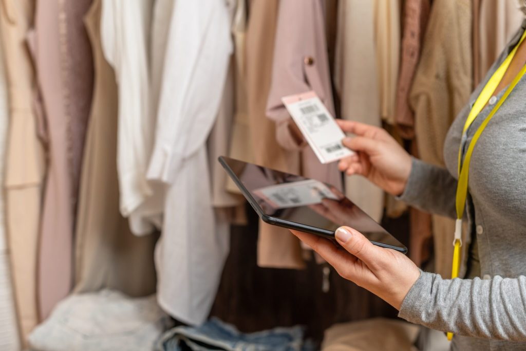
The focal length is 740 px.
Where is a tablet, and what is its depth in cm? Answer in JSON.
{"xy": [302, 203], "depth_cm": 79.1}
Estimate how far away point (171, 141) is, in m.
1.08
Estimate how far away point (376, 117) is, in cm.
105.1
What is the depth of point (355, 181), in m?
1.08
